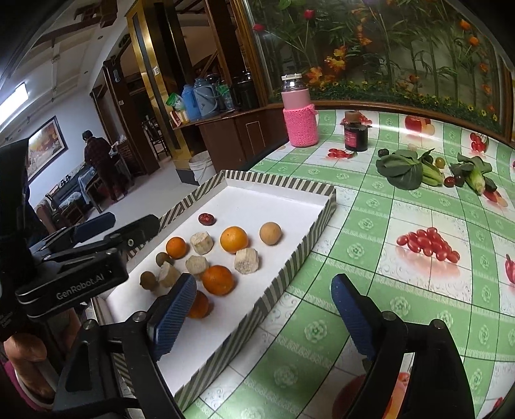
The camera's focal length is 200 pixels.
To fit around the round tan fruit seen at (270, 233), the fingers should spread 1.0 inches.
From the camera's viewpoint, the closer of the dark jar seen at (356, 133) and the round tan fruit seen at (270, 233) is the round tan fruit.
